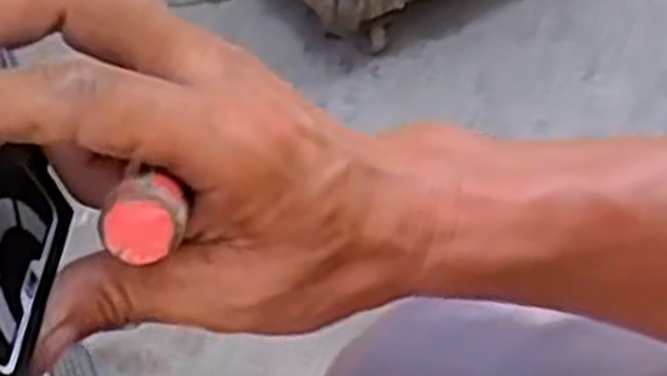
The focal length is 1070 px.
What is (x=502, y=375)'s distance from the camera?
0.48 m

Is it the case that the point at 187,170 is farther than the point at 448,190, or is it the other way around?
the point at 448,190

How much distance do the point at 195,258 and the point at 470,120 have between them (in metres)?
1.35

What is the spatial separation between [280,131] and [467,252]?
0.08 m

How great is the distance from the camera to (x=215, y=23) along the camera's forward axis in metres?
1.76

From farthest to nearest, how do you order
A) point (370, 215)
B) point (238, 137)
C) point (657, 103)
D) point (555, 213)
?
point (657, 103), point (555, 213), point (370, 215), point (238, 137)

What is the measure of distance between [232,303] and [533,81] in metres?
1.40

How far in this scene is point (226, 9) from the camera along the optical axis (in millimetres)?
1775

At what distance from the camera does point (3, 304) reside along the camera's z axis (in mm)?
262

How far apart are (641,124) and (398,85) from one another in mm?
347

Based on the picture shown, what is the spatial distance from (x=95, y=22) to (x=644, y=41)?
1492 mm

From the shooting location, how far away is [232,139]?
0.27 m

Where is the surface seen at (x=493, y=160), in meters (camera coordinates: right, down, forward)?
(0.051, -0.009, 0.354)

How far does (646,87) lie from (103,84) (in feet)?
4.77

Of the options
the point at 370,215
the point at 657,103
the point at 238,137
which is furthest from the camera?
the point at 657,103

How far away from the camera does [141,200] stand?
25.5 cm

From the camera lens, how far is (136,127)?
26.0 cm

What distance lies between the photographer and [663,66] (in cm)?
163.3

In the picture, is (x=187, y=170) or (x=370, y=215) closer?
(x=187, y=170)

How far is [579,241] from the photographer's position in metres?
0.35

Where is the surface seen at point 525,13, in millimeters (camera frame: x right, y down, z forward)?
(290, -266, 1703)

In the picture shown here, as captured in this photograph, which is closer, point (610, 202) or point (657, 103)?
point (610, 202)

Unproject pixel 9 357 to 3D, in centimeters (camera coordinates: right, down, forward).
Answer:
(-8.0, 4.2, 25.6)
